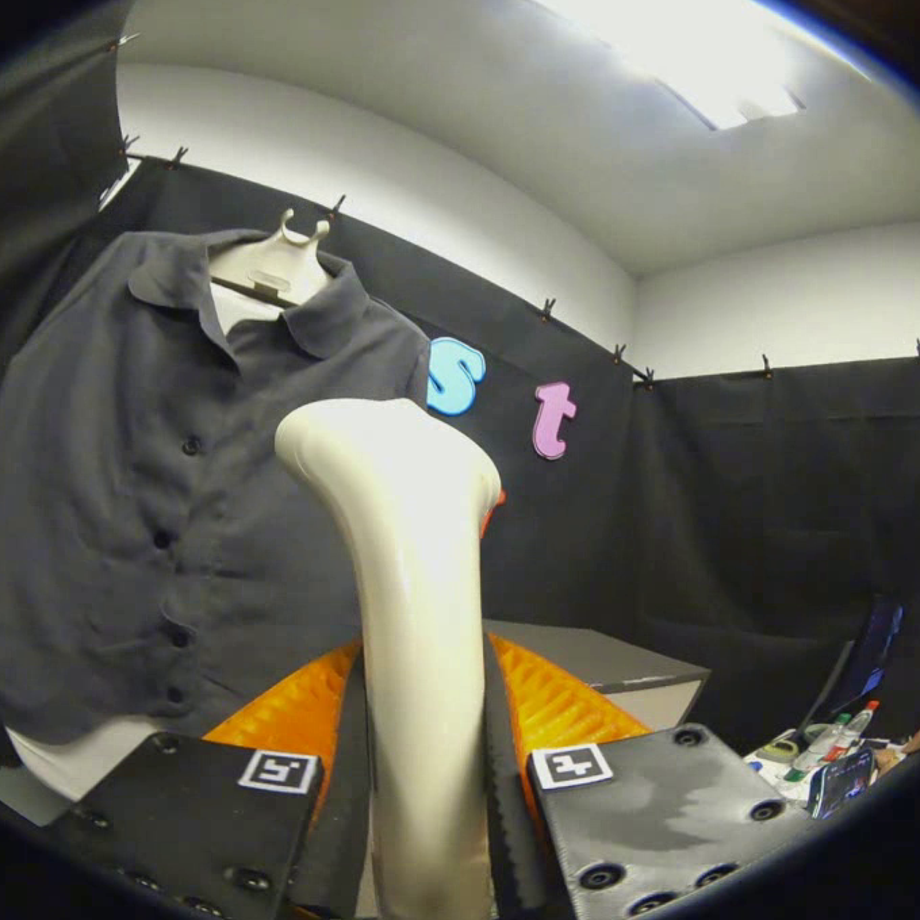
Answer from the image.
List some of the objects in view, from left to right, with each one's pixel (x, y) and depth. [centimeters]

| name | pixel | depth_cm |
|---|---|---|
| white clothes hanger | [283, 269] | 43.3 |
| blue letter s | [455, 368] | 122.4 |

